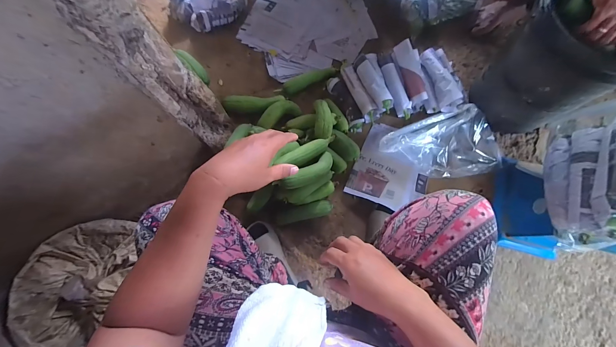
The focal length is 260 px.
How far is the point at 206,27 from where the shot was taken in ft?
3.122

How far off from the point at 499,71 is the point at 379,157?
0.430m

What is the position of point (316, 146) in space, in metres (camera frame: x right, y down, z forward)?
(0.024, -0.079, 0.747)

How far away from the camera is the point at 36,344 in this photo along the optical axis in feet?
1.955

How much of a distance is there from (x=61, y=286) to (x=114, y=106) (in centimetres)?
49.4

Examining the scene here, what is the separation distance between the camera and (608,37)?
0.553 meters

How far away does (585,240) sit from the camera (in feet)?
1.492

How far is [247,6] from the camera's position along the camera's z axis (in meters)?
1.017

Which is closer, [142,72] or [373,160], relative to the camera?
[142,72]

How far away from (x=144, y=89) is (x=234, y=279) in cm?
42.0

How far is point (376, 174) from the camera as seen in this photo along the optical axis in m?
0.847

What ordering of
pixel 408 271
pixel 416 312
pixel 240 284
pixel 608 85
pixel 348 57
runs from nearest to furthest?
1. pixel 416 312
2. pixel 408 271
3. pixel 240 284
4. pixel 608 85
5. pixel 348 57

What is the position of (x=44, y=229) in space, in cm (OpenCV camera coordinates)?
(-65.5, 13.9, 64.3)

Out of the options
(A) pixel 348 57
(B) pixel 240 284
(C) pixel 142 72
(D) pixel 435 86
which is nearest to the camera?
(B) pixel 240 284

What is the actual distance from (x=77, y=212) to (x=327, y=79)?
0.831 m

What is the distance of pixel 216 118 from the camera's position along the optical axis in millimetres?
773

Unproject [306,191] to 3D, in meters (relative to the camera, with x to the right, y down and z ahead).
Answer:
(-0.005, 0.051, 0.745)

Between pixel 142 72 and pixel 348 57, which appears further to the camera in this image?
pixel 348 57

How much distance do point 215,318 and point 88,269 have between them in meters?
0.534

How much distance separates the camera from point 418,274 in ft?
1.143

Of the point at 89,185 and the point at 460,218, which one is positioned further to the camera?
the point at 89,185

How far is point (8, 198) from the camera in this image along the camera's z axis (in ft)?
1.795

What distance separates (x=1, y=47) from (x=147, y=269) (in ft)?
1.143
